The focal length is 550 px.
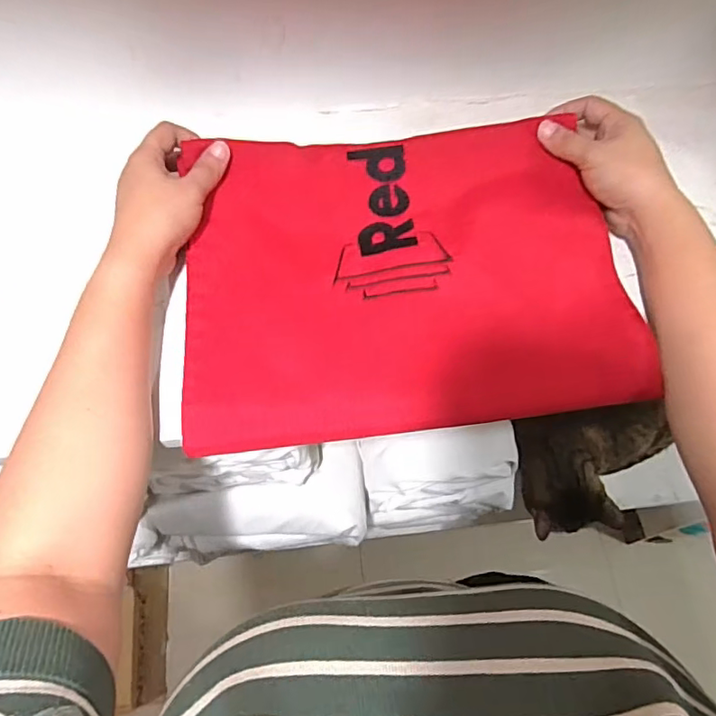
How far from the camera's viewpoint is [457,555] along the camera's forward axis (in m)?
1.370

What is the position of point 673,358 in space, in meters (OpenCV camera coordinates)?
(0.212, 0.000, 0.373)

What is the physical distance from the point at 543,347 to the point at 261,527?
39.9 centimetres

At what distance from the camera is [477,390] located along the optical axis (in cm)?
37.5

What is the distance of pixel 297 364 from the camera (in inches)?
15.24

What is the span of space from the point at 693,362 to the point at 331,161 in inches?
11.67

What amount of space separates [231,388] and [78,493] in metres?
0.111

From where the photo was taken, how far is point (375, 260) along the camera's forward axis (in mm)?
427

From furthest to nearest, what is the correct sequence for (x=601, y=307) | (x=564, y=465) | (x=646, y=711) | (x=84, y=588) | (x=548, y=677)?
(x=564, y=465) > (x=601, y=307) > (x=84, y=588) > (x=548, y=677) > (x=646, y=711)

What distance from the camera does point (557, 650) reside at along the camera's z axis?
0.857ft

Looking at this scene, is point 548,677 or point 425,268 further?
point 425,268

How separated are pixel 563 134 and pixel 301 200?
0.212 metres

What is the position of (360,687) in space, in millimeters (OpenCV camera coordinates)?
(1, 146, 247)

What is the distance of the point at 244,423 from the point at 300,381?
0.154ft

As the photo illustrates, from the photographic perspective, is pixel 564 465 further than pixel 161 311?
Yes

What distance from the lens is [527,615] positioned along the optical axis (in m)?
0.290

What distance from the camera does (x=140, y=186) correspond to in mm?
384

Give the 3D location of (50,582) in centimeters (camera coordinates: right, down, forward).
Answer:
(-15.8, 11.6, 28.5)

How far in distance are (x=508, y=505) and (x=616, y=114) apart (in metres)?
0.477

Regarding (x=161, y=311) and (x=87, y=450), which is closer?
(x=87, y=450)

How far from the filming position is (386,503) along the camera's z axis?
657 millimetres

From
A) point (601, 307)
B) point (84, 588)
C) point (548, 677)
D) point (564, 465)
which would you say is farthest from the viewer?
point (564, 465)

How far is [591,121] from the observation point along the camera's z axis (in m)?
0.440
